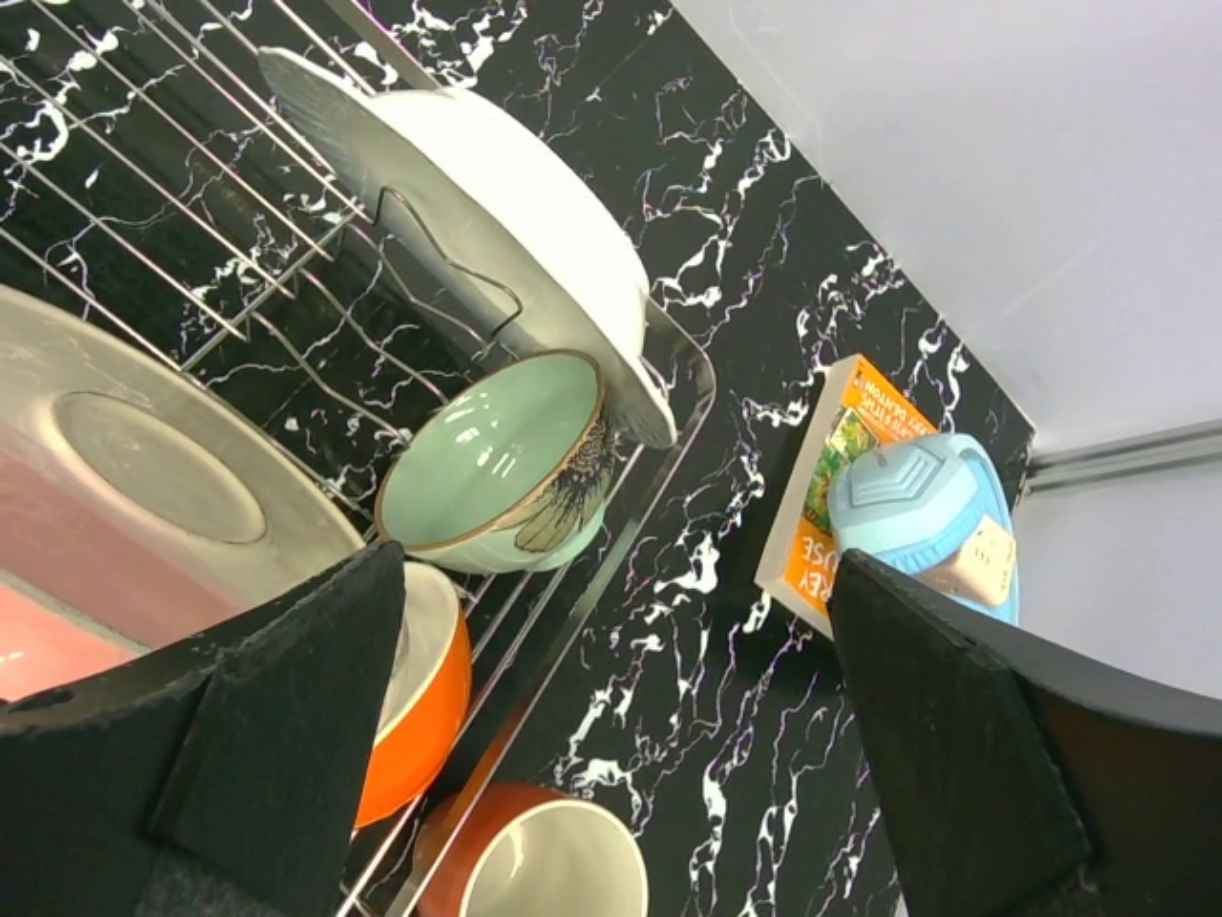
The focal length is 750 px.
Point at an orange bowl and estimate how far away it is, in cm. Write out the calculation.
Pixel: (426, 702)
Edges: (403, 805), (448, 577)
Size in pixels = √((448 − 403)² + (805 − 577)²) = 232 px
Physical size ≈ 8.3 cm
Distance from the camera = focal length × physical size / size in pixels = 750 × 8.3 / 232 = 26.8 cm
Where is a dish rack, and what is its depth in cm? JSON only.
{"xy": [302, 258], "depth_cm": 39.0}
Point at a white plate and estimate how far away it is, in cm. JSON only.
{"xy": [434, 128], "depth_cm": 23.6}
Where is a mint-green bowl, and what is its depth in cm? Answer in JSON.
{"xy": [499, 486], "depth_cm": 32.8}
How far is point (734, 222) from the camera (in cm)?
56.3
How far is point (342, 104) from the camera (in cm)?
23.4
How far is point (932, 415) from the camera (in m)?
0.645
